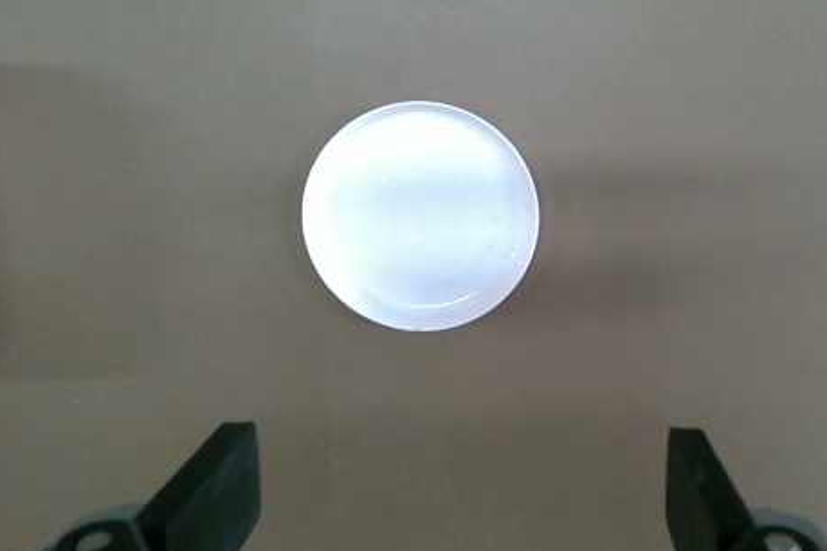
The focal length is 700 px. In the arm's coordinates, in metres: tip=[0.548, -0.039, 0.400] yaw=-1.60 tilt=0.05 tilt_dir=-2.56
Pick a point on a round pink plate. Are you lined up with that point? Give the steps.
Round pink plate: at (424, 215)
Going straight down, the gripper lands at: (482, 186)
Error right in the picture ≈ -0.047 m
Error up in the picture ≈ -0.023 m
Picture right, in the arm's axes = (cos(yaw), sin(yaw)) = (cos(-1.60), sin(-1.60)) = (-0.029, -1.000)
Picture up, in the arm's axes = (-sin(yaw), cos(yaw)) = (1.000, -0.029)
Move = error right × picture right + error up × picture up = -0.047 × (-0.029, -1.000) + (-0.023) × (1.000, -0.029) = (-0.022, 0.048) m
Goal = tip + move = (0.548, -0.039) + (-0.022, 0.048) = (0.526, 0.009) m
Length of the move = √((-0.022)² + 0.048²) = 0.053 m
Lined up (within 0.02 m)? 0.053 ≥ 0.02, so no
